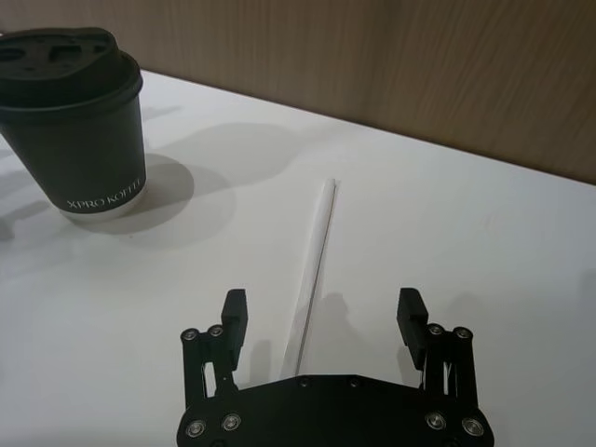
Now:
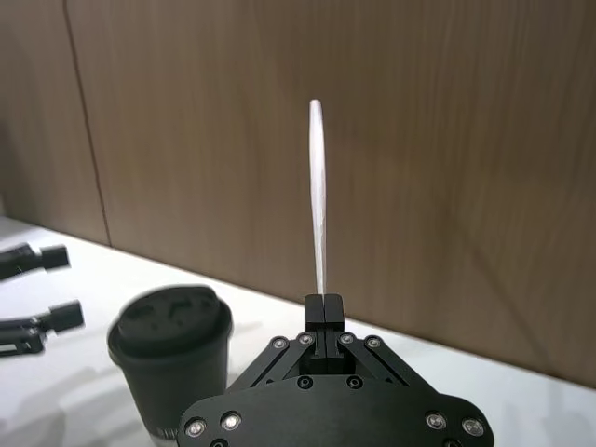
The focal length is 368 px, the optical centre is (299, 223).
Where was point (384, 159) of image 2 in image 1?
out of view
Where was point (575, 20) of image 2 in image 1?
out of view
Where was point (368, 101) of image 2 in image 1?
out of view
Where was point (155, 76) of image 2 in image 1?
out of view
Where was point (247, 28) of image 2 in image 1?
out of view
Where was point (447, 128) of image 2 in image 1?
out of view
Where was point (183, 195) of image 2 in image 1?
[101, 15]
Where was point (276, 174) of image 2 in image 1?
out of view
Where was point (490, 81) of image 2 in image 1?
out of view
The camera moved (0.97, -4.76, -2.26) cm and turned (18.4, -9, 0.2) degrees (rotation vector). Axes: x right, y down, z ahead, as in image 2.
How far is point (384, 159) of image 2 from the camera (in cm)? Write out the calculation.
In image 1: out of view, so can't triangulate
Estimated depth ≈ 36.4 cm
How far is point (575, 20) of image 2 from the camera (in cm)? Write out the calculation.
In image 1: out of view, so can't triangulate
Estimated depth ≈ 26.0 cm
